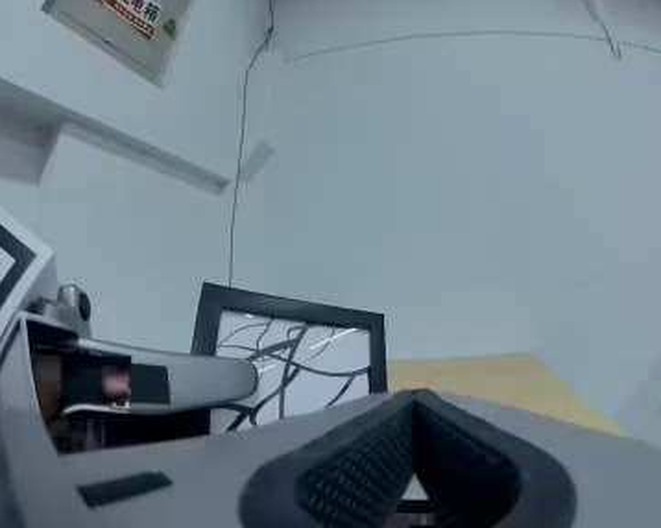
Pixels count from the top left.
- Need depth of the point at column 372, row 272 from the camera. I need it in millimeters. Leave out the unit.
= 1045
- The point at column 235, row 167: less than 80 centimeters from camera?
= no
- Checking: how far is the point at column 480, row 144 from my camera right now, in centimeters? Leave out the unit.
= 90
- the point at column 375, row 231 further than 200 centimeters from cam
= no
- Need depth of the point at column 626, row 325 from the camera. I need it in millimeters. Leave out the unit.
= 656
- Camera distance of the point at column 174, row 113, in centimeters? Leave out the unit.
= 91
